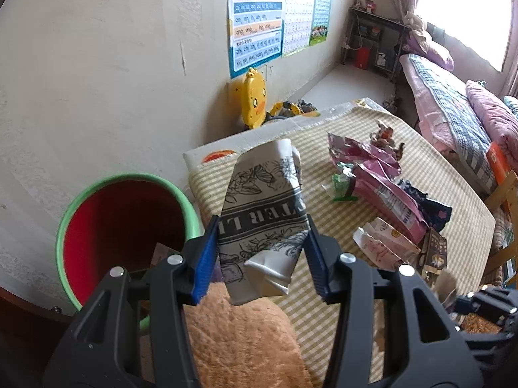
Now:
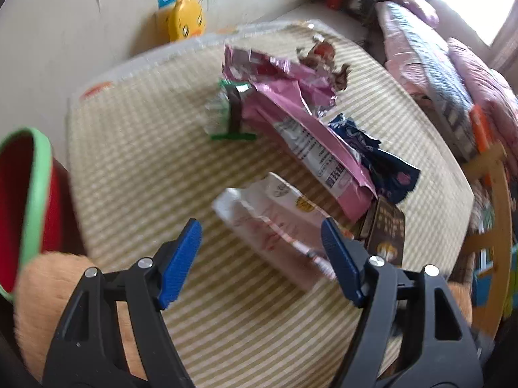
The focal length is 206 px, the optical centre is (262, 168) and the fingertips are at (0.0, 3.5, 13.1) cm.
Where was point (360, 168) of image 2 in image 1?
[418, 211]
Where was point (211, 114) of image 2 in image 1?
[337, 185]
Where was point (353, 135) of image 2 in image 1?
[412, 192]
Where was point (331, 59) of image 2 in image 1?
[391, 138]
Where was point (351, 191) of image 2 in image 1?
[415, 225]
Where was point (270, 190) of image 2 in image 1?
[378, 227]
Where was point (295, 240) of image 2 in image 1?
[393, 253]
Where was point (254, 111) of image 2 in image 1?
[361, 183]
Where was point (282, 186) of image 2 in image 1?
[384, 224]
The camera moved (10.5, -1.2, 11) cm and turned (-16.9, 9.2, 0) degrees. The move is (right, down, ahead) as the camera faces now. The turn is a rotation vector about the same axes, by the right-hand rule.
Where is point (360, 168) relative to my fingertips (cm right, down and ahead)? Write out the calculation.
Match in image 1: (418, 211)
Lens distortion: too large to triangulate
Depth by eye ≈ 17.3 cm
Right of the camera ≈ 8.9 cm
Down from the camera ≈ 0.0 cm
From the fingertips = (right, down, depth) - fingertips = (8.9, 0.0, 17.3) - (0.0, 3.5, 13.1) = (8.9, -3.5, 4.2) cm
Between the fingers? no
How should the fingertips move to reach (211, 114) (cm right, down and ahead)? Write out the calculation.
Match in image 1: (337, 185)
Lens distortion: too large to triangulate
Depth by eye ≈ 16.9 cm
Right of the camera ≈ -4.4 cm
Down from the camera ≈ -4.6 cm
From the fingertips = (right, down, depth) - fingertips = (-4.4, -4.6, 16.9) - (0.0, 3.5, 13.1) = (-4.4, -8.1, 3.8) cm
Between the fingers? no
